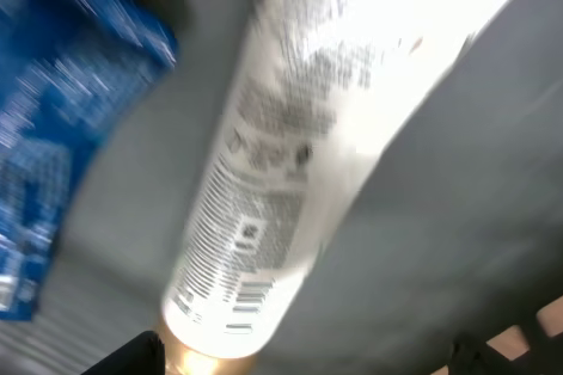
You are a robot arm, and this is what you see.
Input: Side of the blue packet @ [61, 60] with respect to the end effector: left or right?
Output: Left.
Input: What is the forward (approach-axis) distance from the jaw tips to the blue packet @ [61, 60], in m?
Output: 0.052 m.
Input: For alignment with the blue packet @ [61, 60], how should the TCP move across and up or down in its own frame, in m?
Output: Left 0.070 m, up 0.064 m.
